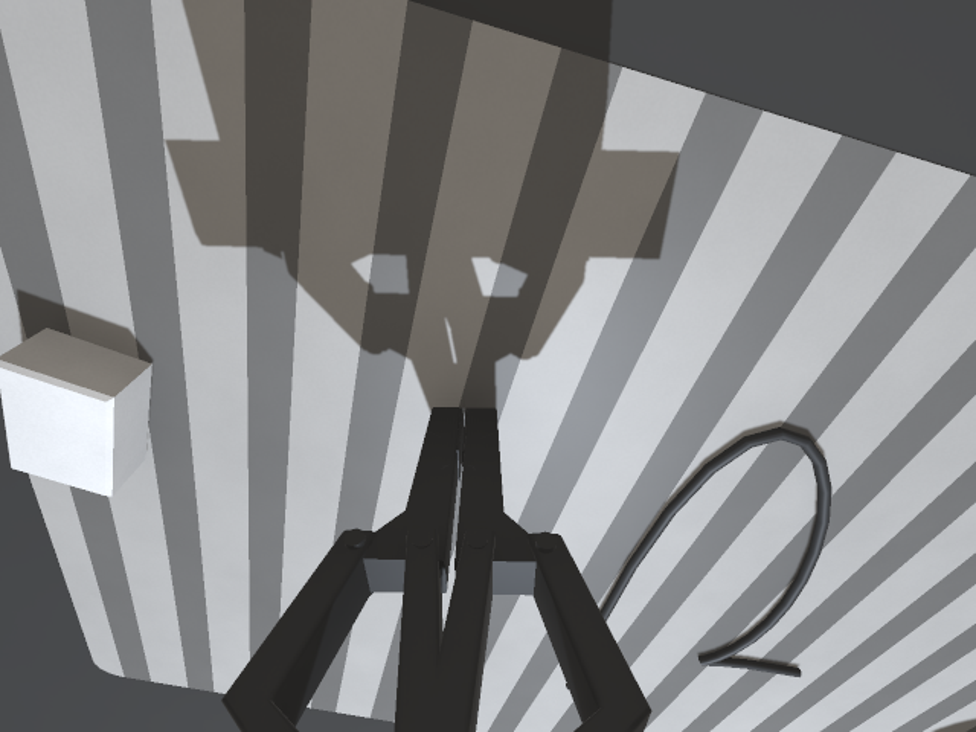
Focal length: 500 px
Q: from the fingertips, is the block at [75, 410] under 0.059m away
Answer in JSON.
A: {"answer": false}
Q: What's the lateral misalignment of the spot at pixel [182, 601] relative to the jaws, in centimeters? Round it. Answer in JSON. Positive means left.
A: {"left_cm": 13}
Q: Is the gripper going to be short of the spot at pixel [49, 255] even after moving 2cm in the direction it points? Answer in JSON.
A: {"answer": false}
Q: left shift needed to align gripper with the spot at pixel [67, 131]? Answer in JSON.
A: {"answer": true}
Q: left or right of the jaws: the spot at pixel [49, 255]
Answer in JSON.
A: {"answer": "left"}
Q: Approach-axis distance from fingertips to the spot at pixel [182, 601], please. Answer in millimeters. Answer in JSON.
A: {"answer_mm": 6}
